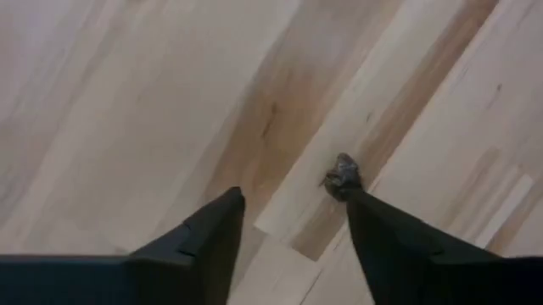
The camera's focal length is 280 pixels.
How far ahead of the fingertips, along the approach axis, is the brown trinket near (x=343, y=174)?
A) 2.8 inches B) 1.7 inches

B)

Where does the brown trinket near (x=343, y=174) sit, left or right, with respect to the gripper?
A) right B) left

A)

